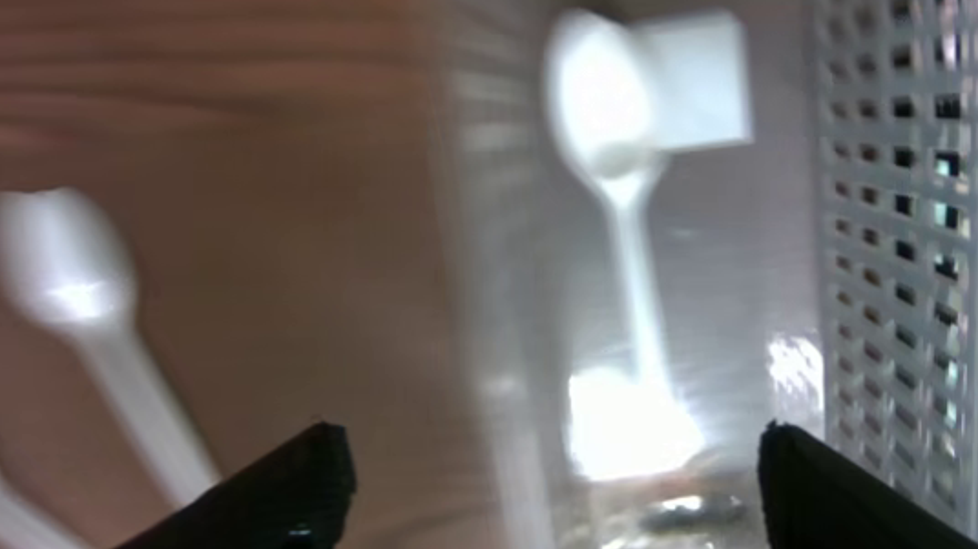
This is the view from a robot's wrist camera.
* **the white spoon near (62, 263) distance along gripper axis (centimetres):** 15.6
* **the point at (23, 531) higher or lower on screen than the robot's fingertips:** lower
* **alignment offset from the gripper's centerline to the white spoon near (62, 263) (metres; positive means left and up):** 0.211, -0.047
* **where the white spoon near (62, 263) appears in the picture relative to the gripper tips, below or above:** above
